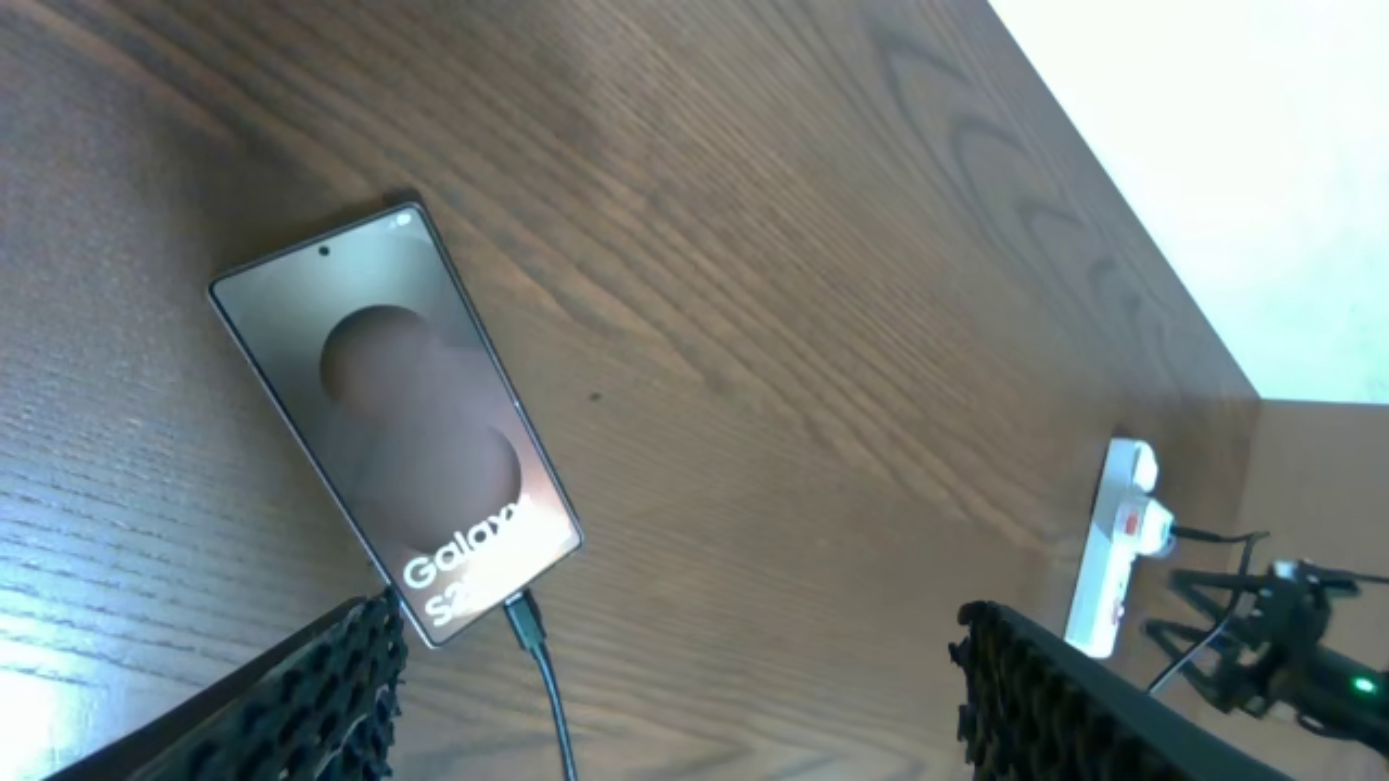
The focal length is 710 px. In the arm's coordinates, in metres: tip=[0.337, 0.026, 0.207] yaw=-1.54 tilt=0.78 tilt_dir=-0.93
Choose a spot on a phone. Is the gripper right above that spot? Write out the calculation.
Phone: pixel (391, 413)
Going straight down, the gripper lands at: (340, 462)
Error right in the picture ~ 0.018 m
Error up in the picture ~ 0.017 m
Picture right, in the arm's axes = (cos(yaw), sin(yaw)) = (cos(-1.54), sin(-1.54)) = (0.031, -1.000)
Picture up, in the arm's axes = (-sin(yaw), cos(yaw)) = (1.000, 0.031)
Move = error right * picture right + error up * picture up = 0.018 * (0.031, -1.000) + 0.017 * (1.000, 0.031) = (0.018, -0.017) m
Goal = tip + move = (0.337, 0.026) + (0.018, -0.017) = (0.355, 0.009) m
Length of the move = sqrt(0.018**2 + (-0.017)**2) = 0.025 m
Lined up (within 0.02 m)? 0.025 >= 0.02, so no
